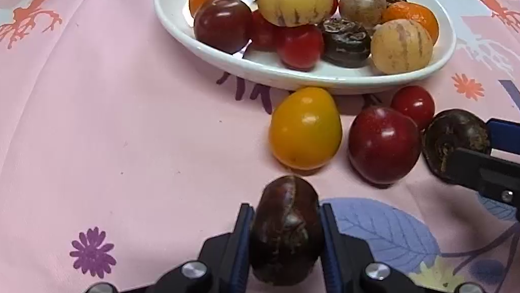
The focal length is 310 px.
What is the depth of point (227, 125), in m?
0.18
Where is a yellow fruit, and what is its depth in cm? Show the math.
Position in the image: (306, 127)
Edges: (298, 89), (311, 171)
Size in pixels = √((311 − 298)² + (171 − 89)²) = 83 px
Actual size ≈ 4.2 cm
Distance = focal length × actual size / size in pixels = 310 × 4.2 / 83 = 15.7 cm
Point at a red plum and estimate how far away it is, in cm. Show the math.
Position in the image: (384, 144)
Edges: (363, 180), (400, 113)
Size in pixels = √((400 − 363)² + (180 − 113)²) = 77 px
Actual size ≈ 4.0 cm
Distance = focal length × actual size / size in pixels = 310 × 4.0 / 77 = 16.1 cm
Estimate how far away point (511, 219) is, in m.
0.16
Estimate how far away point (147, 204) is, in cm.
14.4
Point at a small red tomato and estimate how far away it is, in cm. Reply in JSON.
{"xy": [413, 106], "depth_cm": 17.7}
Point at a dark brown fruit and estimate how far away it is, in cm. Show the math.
Position in the image: (285, 230)
Edges: (250, 229), (322, 231)
Size in pixels = √((322 − 250)² + (231 − 229)²) = 72 px
Actual size ≈ 2.5 cm
Distance = focal length × actual size / size in pixels = 310 × 2.5 / 72 = 10.8 cm
